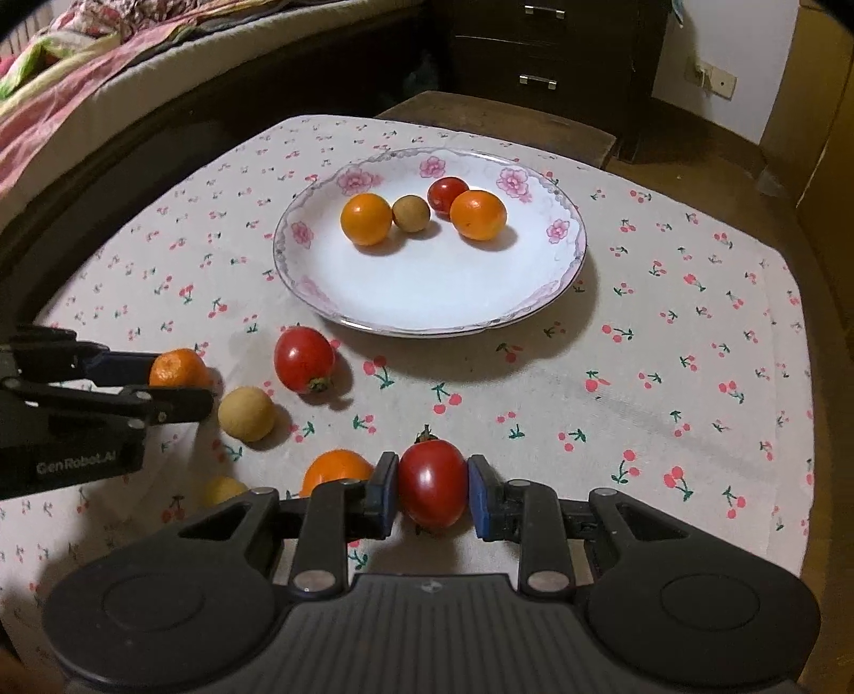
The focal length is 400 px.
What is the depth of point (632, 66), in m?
0.638
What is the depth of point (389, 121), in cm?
38.2
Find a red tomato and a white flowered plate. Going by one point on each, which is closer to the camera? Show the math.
Red tomato: at (432, 483), depth ≈ 13.2 cm
White flowered plate: at (534, 299), depth ≈ 19.0 cm
Comparison: 13.2 < 19.0
Answer: red tomato
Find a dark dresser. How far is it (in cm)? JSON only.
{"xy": [539, 48], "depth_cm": 70.3}
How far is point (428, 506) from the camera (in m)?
0.131
